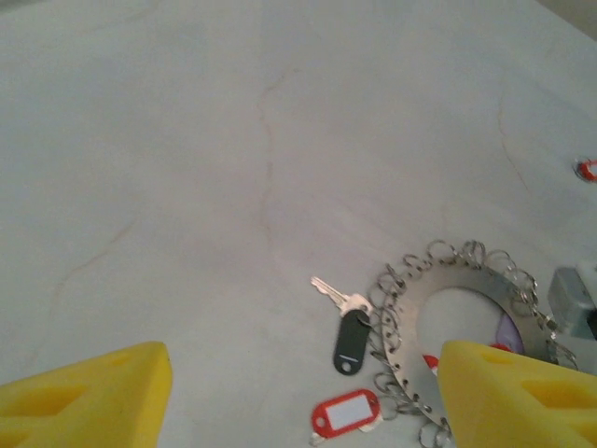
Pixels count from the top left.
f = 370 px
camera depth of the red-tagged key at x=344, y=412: 25.0 cm.
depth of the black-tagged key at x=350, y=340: 27.2 cm.
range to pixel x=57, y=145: 31.0 cm.
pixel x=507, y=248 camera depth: 33.2 cm.
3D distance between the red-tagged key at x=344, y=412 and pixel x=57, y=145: 31.4 cm.
